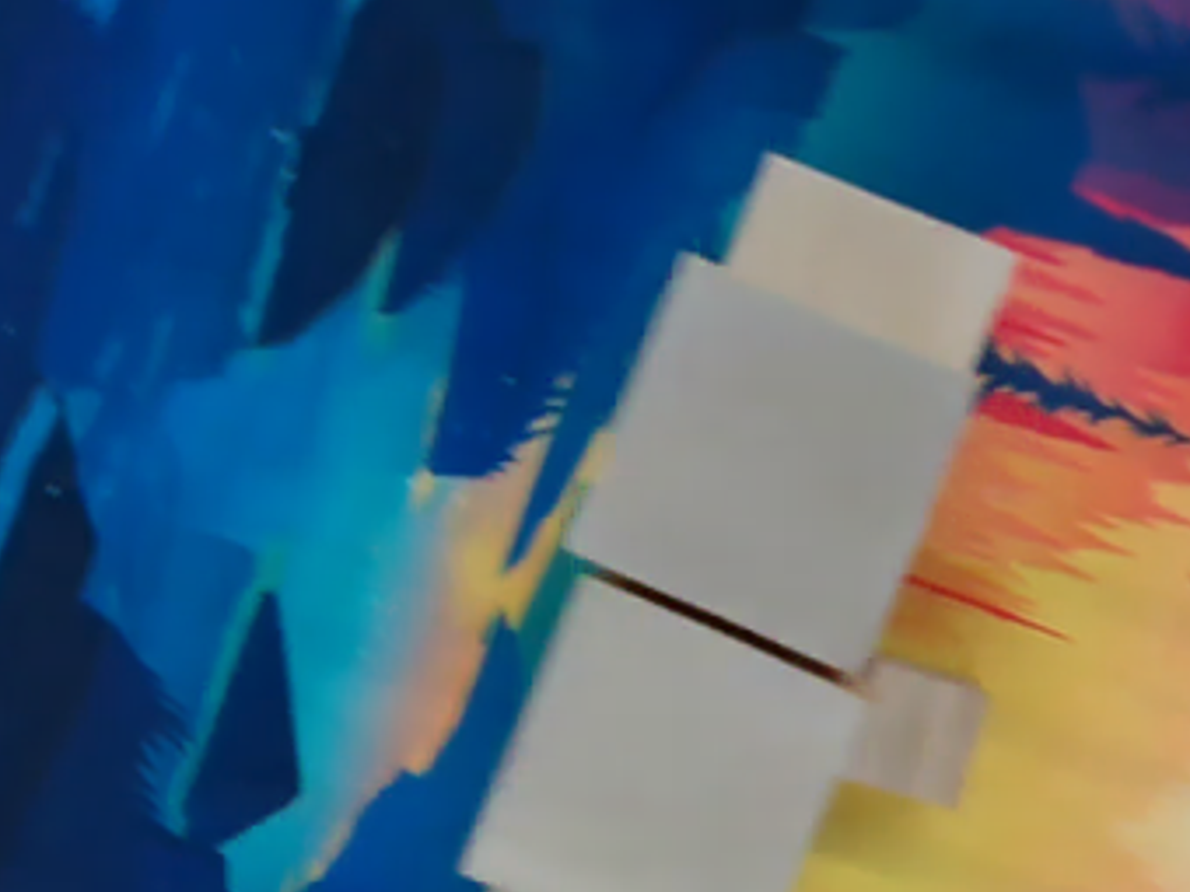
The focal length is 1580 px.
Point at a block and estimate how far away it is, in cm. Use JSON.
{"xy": [792, 425], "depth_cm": 28.7}
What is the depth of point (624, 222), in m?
0.403
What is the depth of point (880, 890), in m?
0.413
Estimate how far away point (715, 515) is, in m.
0.288
